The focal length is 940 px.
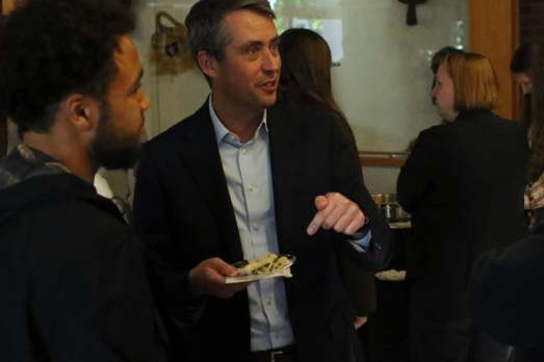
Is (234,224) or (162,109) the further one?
(162,109)

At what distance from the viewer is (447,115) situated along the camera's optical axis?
387 centimetres

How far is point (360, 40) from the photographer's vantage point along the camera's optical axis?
21.4ft

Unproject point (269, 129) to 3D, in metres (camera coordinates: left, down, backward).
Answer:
(0.01, -0.14, -2.51)

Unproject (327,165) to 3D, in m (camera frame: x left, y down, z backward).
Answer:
(-0.15, -0.04, -2.51)

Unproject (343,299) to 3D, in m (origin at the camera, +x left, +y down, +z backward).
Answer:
(-0.19, 0.31, -2.47)

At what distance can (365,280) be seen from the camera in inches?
130

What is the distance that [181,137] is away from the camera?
249cm

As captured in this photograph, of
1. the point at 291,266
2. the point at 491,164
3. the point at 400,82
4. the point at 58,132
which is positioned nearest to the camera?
the point at 58,132

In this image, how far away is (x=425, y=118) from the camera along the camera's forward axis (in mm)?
6299

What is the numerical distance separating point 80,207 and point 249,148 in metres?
1.00

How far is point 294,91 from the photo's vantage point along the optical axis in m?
3.55

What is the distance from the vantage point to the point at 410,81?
20.8 ft

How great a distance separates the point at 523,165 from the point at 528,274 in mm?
2268

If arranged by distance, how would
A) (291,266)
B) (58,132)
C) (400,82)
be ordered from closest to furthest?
(58,132) < (291,266) < (400,82)

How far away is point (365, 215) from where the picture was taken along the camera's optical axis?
239 cm

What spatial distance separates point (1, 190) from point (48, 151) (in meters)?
0.13

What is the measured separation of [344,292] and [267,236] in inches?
10.0

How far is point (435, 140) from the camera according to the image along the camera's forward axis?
12.1 ft

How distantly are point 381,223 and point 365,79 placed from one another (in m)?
4.19

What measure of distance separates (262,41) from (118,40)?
942 mm

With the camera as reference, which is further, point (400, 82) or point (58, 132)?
point (400, 82)

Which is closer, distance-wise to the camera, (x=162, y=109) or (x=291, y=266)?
(x=291, y=266)
